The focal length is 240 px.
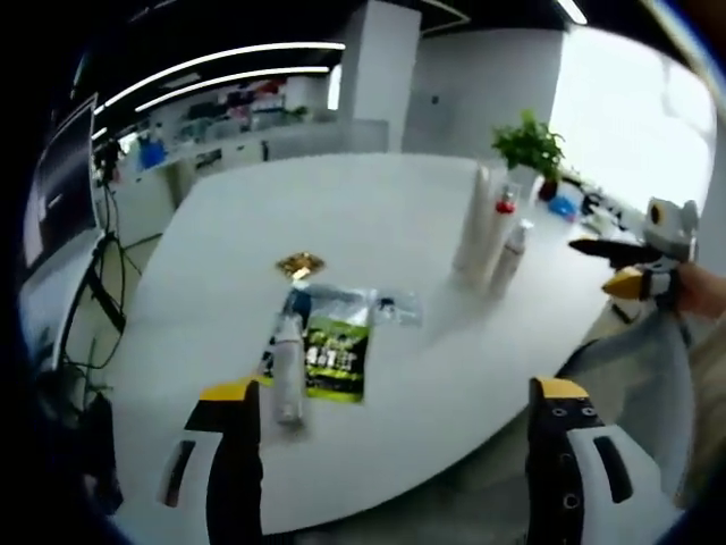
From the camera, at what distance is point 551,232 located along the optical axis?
2.004ft

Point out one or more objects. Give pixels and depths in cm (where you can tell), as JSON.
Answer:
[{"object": "green-and-black sachet", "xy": [337, 354], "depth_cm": 24.6}, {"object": "big white oval table", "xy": [374, 226], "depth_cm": 47.8}, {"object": "small white bottle", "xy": [289, 369], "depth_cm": 19.7}, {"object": "clear plastic packet", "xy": [397, 307]}, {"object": "small gold foil wrapper", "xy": [298, 266], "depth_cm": 35.7}]

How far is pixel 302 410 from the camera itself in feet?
0.639

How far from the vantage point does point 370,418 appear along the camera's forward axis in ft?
0.651

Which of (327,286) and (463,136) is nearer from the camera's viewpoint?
(327,286)

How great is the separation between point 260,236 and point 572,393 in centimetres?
48.8

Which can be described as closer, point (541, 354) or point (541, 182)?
point (541, 354)

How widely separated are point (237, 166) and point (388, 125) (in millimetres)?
1393

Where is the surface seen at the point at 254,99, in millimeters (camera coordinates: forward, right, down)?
(3060, -2482, -3378)

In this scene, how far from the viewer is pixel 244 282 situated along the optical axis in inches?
12.47

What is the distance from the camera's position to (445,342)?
0.909 ft

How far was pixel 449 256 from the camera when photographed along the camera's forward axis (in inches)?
16.66

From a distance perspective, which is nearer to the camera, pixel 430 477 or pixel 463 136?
pixel 430 477

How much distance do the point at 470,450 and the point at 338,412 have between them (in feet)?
0.430

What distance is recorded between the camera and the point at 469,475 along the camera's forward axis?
156mm

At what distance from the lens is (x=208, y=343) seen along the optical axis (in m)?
0.228

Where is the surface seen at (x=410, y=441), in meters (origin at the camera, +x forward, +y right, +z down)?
(0.184, 0.021, 0.147)

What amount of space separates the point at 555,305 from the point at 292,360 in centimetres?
41.0
